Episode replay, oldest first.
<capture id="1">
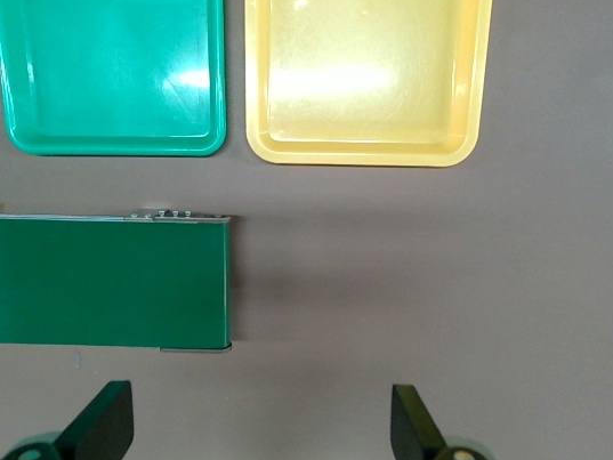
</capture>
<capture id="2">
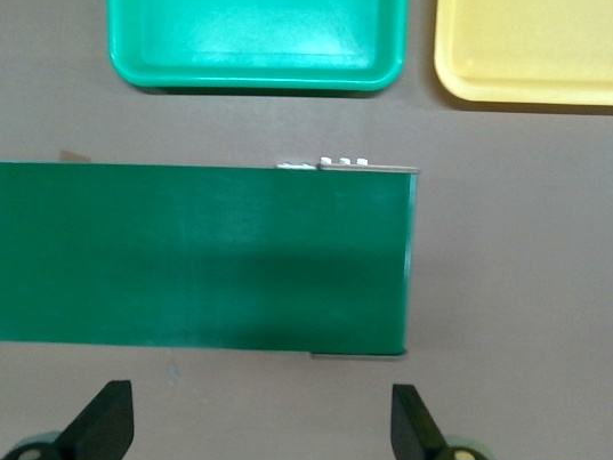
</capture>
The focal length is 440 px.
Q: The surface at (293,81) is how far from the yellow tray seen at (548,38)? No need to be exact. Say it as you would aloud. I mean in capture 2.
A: two hundred thirty-five millimetres
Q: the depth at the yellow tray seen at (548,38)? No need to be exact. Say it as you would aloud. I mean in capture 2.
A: four hundred three millimetres
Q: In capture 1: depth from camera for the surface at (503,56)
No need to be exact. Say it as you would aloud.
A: five hundred eighteen millimetres
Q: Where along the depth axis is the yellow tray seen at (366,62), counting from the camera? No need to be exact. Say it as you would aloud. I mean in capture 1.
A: five hundred fifteen millimetres
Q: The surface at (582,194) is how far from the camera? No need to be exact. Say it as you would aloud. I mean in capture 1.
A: five hundred fifty-four millimetres
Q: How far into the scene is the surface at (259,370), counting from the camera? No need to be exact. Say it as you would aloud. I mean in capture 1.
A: five hundred ninety-four millimetres
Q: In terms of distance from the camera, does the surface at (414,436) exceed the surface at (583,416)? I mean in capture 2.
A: no
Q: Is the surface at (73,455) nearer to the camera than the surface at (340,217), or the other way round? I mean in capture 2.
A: the surface at (73,455)
